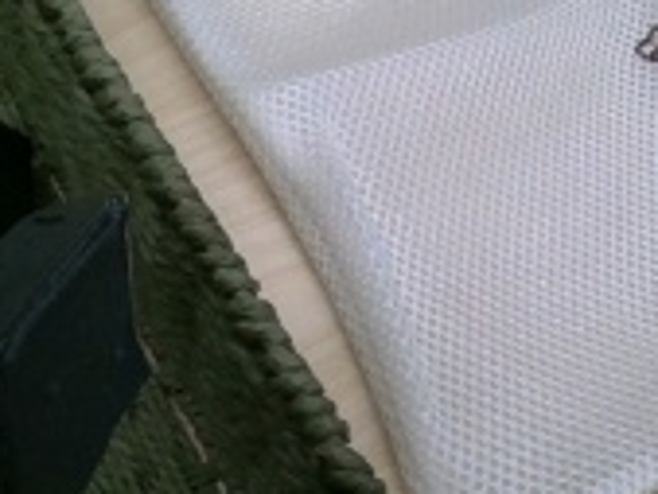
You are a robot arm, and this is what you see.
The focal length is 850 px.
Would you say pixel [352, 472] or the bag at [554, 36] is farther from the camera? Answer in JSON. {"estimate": "bag at [554, 36]"}
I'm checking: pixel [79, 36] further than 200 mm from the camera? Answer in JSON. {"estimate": false}
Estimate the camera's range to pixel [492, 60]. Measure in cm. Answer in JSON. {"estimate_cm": 30.0}
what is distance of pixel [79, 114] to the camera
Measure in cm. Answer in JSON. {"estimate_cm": 17.6}
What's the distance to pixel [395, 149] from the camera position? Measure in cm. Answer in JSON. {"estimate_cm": 27.9}
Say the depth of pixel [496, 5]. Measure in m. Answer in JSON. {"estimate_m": 0.324}
